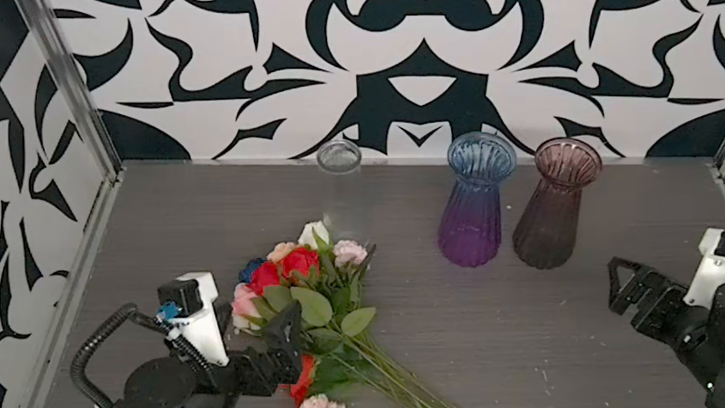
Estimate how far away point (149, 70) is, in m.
1.127
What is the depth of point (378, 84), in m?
1.165
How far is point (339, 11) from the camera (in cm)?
105.5
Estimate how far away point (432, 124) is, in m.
1.226
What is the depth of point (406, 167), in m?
1.262
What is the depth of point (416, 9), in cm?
105.0
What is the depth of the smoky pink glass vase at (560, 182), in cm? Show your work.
Opposite edges: (544, 226), (577, 138)
Actual span: about 14.2 cm
Apparent span = sqrt((577 - 544)^2 + (226 - 138)^2) = 94 px
Focal length: about 650 px
Depth = focal length * actual span / apparent span = 650 * 14.2 / 94 = 98.2 cm
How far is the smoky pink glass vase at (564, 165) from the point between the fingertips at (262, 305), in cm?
52.1
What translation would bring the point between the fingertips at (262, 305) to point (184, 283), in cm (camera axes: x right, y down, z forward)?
-5.1, -3.4, -11.4
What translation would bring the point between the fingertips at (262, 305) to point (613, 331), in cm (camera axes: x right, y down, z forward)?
39.6, 2.9, -0.6
